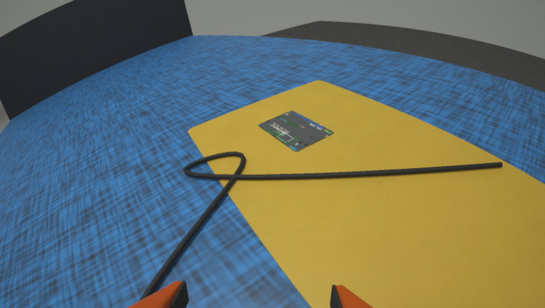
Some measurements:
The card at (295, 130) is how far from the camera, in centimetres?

Close to 32 centimetres.

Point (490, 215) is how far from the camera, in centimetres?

Close to 17 centimetres.

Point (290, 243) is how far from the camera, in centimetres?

Close to 19 centimetres.

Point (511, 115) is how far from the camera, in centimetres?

Close to 27 centimetres.

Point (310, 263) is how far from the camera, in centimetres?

Close to 18 centimetres.

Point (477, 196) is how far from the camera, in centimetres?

Close to 19 centimetres.

